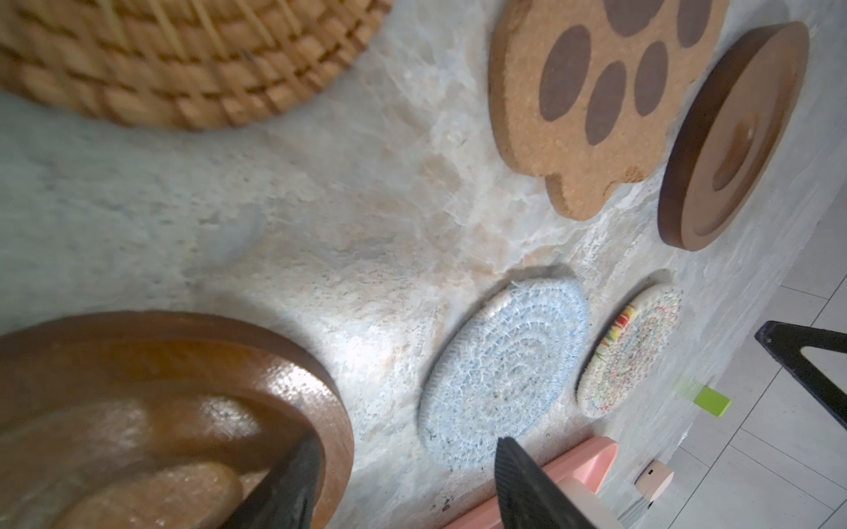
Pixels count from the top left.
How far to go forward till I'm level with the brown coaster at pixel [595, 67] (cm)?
5.4 cm
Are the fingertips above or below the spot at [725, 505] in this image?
above
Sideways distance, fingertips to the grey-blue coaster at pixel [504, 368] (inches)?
right by 1.8 in
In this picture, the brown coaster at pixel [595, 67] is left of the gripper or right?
right
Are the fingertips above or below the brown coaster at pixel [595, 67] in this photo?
below
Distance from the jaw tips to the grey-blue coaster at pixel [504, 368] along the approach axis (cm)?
4.6 cm
